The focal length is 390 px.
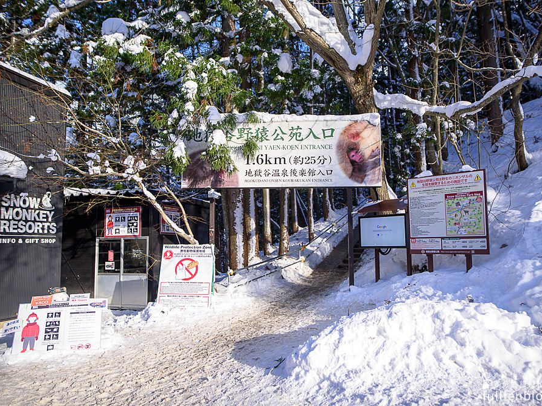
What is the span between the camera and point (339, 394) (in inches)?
156

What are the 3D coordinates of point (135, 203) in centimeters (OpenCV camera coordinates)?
(-391, 1, 1146)

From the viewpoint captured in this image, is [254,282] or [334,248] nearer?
[254,282]

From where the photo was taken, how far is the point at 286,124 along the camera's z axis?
1003cm

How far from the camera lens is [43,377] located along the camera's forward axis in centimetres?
542

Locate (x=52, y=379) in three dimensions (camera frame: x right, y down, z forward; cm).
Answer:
(-292, 236, 532)

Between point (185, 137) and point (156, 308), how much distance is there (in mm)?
4237

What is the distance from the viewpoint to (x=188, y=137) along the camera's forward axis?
10.0 metres

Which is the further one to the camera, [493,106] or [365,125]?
[493,106]

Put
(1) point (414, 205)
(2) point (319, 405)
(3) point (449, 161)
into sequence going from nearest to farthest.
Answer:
(2) point (319, 405), (1) point (414, 205), (3) point (449, 161)

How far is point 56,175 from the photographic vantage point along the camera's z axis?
9.67 meters

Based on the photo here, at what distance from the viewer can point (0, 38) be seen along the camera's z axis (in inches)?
435

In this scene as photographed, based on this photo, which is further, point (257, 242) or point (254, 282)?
point (257, 242)

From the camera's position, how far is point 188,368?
5523mm

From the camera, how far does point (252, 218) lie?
16156 mm

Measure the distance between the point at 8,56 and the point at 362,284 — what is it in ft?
37.4

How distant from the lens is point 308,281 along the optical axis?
13700mm

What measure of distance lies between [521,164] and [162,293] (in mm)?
11111

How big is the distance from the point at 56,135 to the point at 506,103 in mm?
24479

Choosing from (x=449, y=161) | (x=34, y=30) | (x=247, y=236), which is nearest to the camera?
(x=34, y=30)

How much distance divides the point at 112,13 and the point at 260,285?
34.7 ft

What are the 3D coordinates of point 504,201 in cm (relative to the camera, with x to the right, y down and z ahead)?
(610, -4, 1000)

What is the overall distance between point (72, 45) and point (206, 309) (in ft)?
29.4
